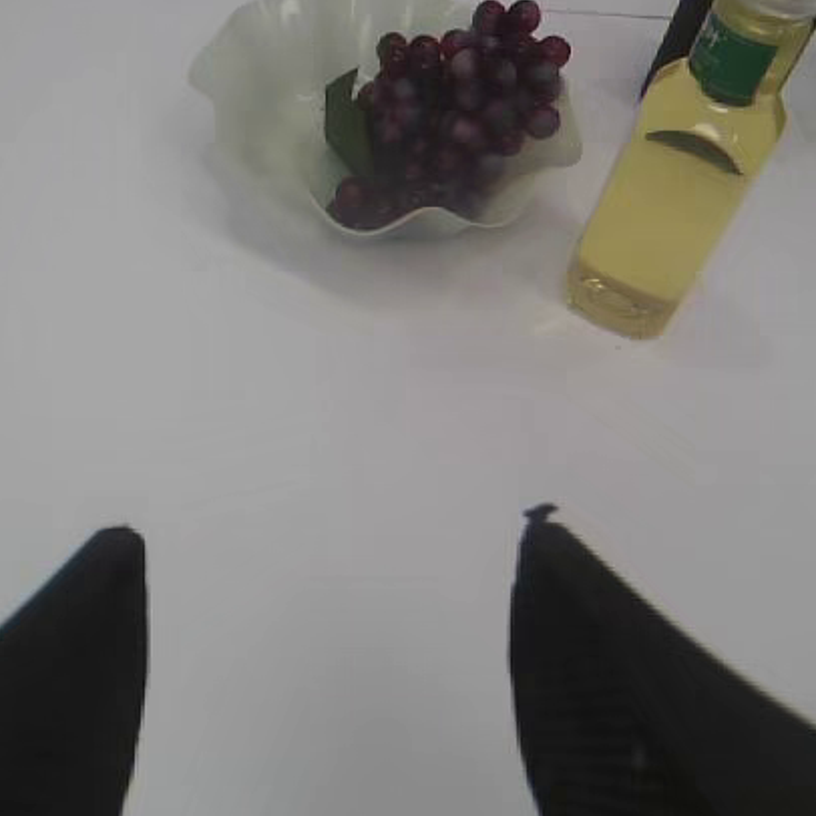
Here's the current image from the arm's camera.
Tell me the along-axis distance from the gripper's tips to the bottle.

Looks like 326mm.

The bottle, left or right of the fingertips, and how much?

Looks like 164mm to the right.

